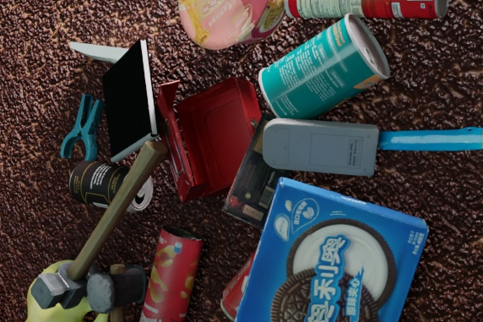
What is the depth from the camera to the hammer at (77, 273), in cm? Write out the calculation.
Edge pixels: (166, 148), (38, 306)
Actual size across the line of sight ≈ 30.8 cm
Apparent size = sqrt((166 - 38)^2 + (306 - 148)^2) = 203 px
Focal length ≈ 770 px
Depth = focal length * actual size / apparent size = 770 * 30.8 / 203 = 116.8 cm
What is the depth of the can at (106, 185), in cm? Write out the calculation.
Edge pixels: (69, 177), (152, 195)
Actual size across the line of sight ≈ 13.7 cm
Apparent size = sqrt((152 - 69)^2 + (195 - 177)^2) = 85 px
Depth = focal length * actual size / apparent size = 770 * 13.7 / 85 = 124.1 cm
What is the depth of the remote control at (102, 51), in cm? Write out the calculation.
Edge pixels: (68, 44), (127, 51)
Actual size across the line of sight ≈ 9.8 cm
Apparent size = sqrt((127 - 68)^2 + (51 - 44)^2) = 59 px
Depth = focal length * actual size / apparent size = 770 * 9.8 / 59 = 127.9 cm
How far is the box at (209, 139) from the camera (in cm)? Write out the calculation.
Edge pixels: (211, 86), (210, 196)
Actual size across the line of sight ≈ 16.1 cm
Apparent size = sqrt((211 - 210)^2 + (196 - 86)^2) = 110 px
Depth = focal length * actual size / apparent size = 770 * 16.1 / 110 = 112.7 cm
